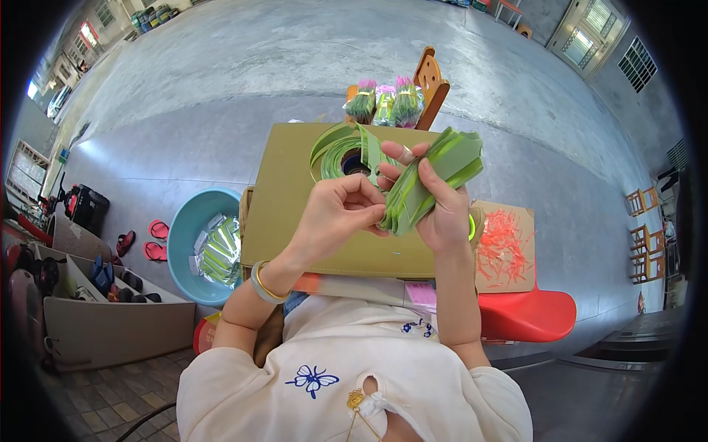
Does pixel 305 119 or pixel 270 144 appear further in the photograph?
pixel 305 119

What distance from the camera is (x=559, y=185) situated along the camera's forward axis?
1.001 metres

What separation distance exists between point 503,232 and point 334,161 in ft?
1.899

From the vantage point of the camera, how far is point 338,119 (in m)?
1.112

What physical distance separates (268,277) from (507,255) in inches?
27.50

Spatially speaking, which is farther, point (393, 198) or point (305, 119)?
point (305, 119)

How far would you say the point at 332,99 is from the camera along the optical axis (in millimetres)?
1164

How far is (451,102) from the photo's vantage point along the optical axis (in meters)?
1.198

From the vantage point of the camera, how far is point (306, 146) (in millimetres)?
497

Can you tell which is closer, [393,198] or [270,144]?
[393,198]

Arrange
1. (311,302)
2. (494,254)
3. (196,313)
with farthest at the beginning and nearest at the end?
(196,313) > (494,254) > (311,302)

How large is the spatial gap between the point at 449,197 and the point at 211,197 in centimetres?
73.7

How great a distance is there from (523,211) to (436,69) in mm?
559

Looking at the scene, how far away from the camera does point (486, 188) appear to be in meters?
0.993

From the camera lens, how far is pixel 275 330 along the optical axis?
1.292 feet

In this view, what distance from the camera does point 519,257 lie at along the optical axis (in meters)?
0.589

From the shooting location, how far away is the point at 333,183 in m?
0.218

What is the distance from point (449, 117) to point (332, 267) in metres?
1.177

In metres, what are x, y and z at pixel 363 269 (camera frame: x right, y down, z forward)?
(0.027, 0.087, 0.410)

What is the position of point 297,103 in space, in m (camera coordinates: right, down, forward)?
(-0.291, -0.681, 1.152)

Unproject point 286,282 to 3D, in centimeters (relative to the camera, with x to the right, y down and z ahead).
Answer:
(-7.3, 7.0, 25.3)

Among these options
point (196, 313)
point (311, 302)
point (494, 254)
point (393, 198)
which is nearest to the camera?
point (393, 198)

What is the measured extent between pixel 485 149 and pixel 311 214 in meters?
1.253
